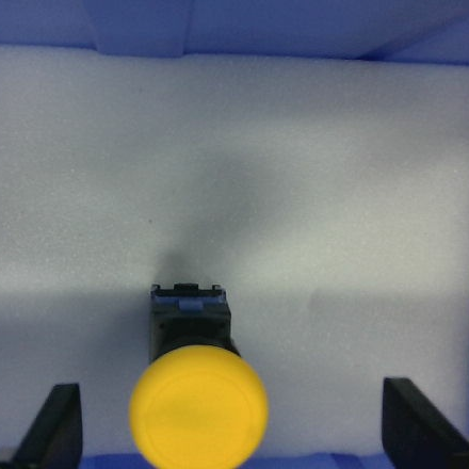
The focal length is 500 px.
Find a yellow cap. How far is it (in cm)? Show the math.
Location: (197, 413)
Edges: (130, 407), (267, 407)
Apparent span = 267 - 130 = 137 px
Real span ≈ 4.3 cm
Distance = focal length * real span / apparent span = 500 * 4.3 / 137 = 15.7 cm
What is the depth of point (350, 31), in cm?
18.1
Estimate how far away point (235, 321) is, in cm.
23.2
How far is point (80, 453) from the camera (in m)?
0.146
